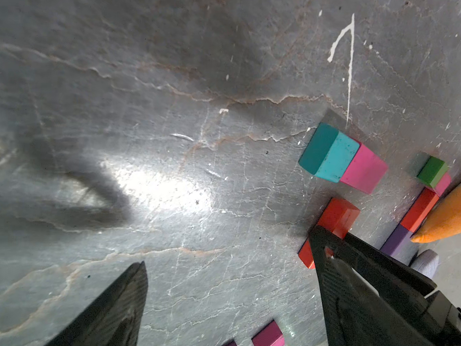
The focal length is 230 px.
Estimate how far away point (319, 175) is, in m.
0.142
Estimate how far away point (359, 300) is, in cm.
7.2
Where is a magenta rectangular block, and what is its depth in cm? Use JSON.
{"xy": [445, 181], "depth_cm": 30.7}
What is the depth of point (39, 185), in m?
0.080
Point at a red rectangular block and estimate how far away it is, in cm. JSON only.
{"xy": [411, 222], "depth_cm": 32.2}
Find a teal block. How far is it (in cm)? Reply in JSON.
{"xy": [331, 150], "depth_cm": 13.6}
